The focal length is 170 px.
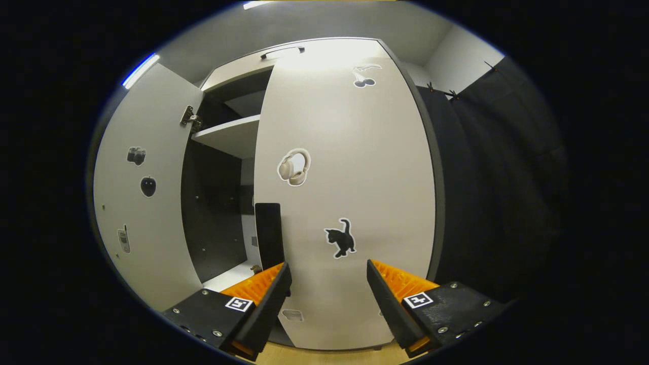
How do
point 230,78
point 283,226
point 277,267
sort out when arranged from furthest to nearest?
point 230,78 > point 283,226 > point 277,267

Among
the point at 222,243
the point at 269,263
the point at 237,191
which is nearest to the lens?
the point at 269,263

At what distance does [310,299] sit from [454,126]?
95.5cm

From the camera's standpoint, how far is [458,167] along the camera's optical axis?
56.2 cm

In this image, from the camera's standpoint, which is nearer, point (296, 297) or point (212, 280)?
point (296, 297)

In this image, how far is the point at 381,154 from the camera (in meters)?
0.20

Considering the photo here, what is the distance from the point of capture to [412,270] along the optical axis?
17.6 centimetres

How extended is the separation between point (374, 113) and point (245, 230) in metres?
0.62

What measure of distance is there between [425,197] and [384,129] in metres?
0.12

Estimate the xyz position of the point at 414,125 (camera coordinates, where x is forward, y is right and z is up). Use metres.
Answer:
(0.196, 0.130, 0.101)

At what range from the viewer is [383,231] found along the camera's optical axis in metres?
0.19

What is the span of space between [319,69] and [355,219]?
301mm

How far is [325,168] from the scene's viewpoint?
20.6 cm

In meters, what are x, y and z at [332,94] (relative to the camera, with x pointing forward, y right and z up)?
(0.217, 0.010, 0.164)

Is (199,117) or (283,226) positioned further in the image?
(199,117)

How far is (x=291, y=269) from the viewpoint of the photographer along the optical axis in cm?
19.7

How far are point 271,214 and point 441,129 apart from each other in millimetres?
838

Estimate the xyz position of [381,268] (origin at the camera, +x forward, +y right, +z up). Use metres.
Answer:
(0.122, 0.050, -0.084)

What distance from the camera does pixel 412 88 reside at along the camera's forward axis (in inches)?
7.91

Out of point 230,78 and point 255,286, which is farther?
point 230,78

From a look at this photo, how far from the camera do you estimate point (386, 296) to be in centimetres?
7.9

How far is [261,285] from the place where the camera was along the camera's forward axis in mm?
96

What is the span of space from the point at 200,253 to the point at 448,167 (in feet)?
3.27
